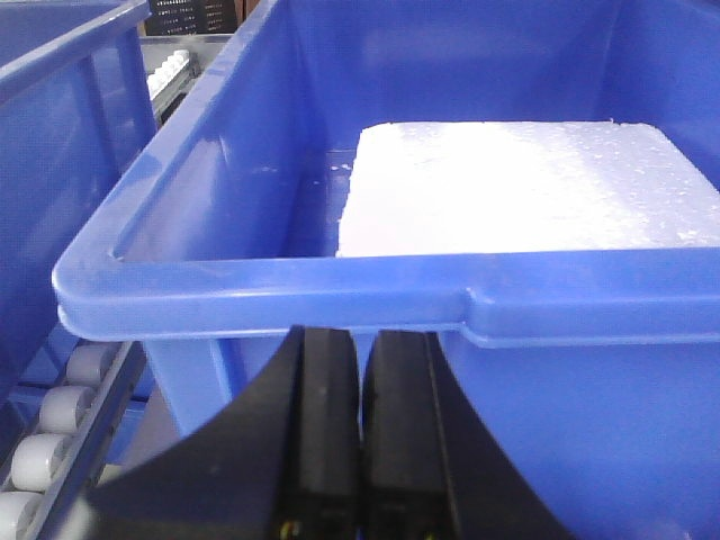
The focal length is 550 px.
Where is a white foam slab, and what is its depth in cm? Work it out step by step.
Location: (439, 186)
Edges: (350, 190), (707, 180)
Size in pixels = √((707 − 350)² + (190 − 180)²) = 357 px
Real size ≈ 23.8 cm
Distance from the camera = focal length × real size ÷ size in pixels = 550 × 23.8 ÷ 357 = 36.7 cm
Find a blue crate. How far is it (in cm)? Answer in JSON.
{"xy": [75, 111], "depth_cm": 40.0}
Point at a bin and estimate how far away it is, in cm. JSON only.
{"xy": [233, 275], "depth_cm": 14.6}
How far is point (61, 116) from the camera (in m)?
0.380
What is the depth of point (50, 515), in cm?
32.0
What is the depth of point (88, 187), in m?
0.425
